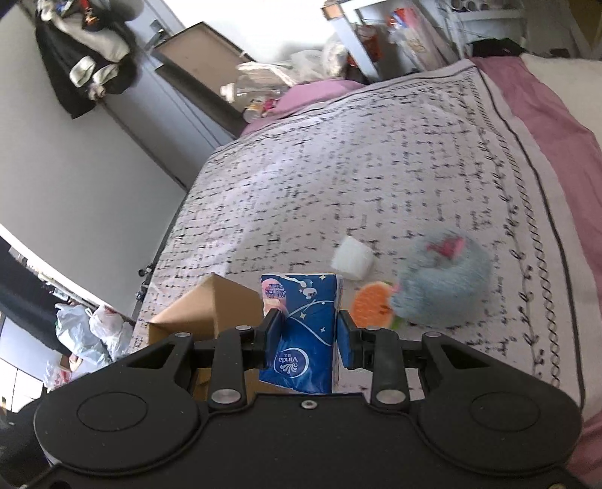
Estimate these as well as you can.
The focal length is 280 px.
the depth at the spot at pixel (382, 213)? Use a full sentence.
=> As far as I can tell, the spot at pixel (382, 213) is 13.4 in from the camera.
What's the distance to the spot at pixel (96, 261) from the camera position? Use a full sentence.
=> The spot at pixel (96, 261) is at a depth of 44.1 in.
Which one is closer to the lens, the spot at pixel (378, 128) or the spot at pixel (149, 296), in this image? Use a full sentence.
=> Comparing the spot at pixel (378, 128) and the spot at pixel (149, 296), the smaller distance from the camera belongs to the spot at pixel (378, 128).
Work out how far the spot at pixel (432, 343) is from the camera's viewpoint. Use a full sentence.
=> The distance from the camera to the spot at pixel (432, 343) is 3.2 in.
